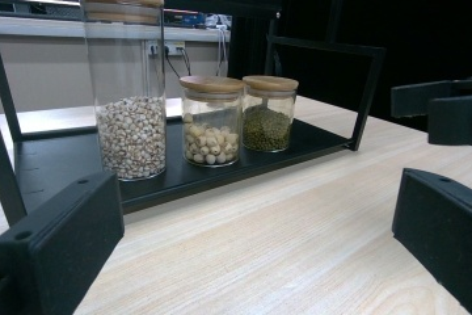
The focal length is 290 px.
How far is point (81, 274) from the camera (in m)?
0.07
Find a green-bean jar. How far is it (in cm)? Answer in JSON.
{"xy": [268, 108], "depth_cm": 35.8}
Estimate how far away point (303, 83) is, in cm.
124.6
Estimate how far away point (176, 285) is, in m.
0.18
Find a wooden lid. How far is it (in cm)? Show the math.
Location: (209, 84)
Edge pixels: (181, 84), (243, 84)
Size in the image = 243 - 181 = 62 px
Real size ≈ 6.6 cm
Depth = focal length · real size / size in the image = 290 · 6.6 / 62 = 30.9 cm
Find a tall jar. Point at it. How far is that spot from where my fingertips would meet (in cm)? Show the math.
Where the fingertips would meet: pixel (258, 176), depth ≈ 11.4 cm
Tall jar: pixel (123, 22), depth ≈ 22.6 cm
Forward = object depth - fingertip depth = 22.6 - 11.4 = 11.2 cm
Right of the fingertips ≈ -9.8 cm
Down from the fingertips ≈ -11.5 cm
Total distance = √(forward² + right² + down²) = √(11.2² + (-9.8)² + (-11.5)²) = 18.8 cm
